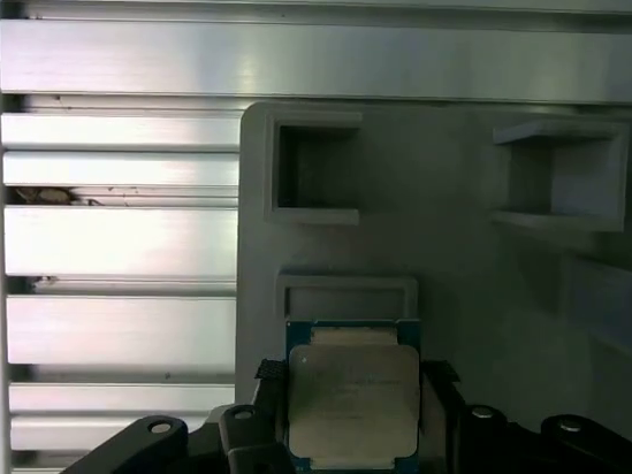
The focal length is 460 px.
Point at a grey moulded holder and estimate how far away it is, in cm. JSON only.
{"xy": [565, 183], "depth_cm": 18.6}
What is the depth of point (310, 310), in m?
0.184
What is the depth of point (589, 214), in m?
0.168
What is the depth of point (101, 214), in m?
0.197
